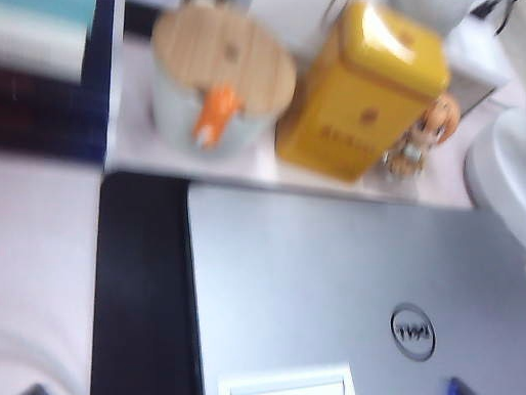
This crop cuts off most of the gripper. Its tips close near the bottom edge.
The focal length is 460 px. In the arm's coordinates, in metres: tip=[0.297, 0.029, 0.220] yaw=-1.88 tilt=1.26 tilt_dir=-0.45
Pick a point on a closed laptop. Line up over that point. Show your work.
Closed laptop: at (371, 310)
Going straight down, the gripper lands: below the image
Gap right in the image ≈ 0.148 m
Gap up in the image ≈ 0.127 m
Image right, in the arm's axes = (cos(yaw), sin(yaw)) = (cos(-1.88), sin(-1.88)) = (-0.304, -0.953)
Image up, in the arm's axes = (-sin(yaw), cos(yaw)) = (0.953, -0.304)
Move = gap right × image right + gap up × image up = 0.148 × (-0.304, -0.953) + 0.127 × (0.953, -0.304) = (0.076, -0.180) m
Target = tip + move = (0.297, 0.029) + (0.076, -0.180) = (0.373, -0.151) m
Distance to move = √(0.076² + (-0.180)²) = 0.195 m
Lined up before the move (within 0.02 m)? 0.195 ≥ 0.02, so no
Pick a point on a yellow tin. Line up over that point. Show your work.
Yellow tin: at (366, 88)
Going straight down, the gripper lands: below the image
Gap right in the image ≈ 0.099 m
Gap up in the image ≈ 0.255 m
Image right, in the arm's axes = (cos(yaw), sin(yaw)) = (cos(-1.88), sin(-1.88)) = (-0.304, -0.953)
Image up, in the arm's axes = (-sin(yaw), cos(yaw)) = (0.953, -0.304)
Move = gap right × image right + gap up × image up = 0.099 × (-0.304, -0.953) + 0.255 × (0.953, -0.304) = (0.213, -0.172) m
Target = tip + move = (0.297, 0.029) + (0.213, -0.172) = (0.510, -0.143) m
Distance to move = √(0.213² + (-0.172)²) = 0.274 m
Lined up before the move (within 0.02 m)? 0.274 ≥ 0.02, so no
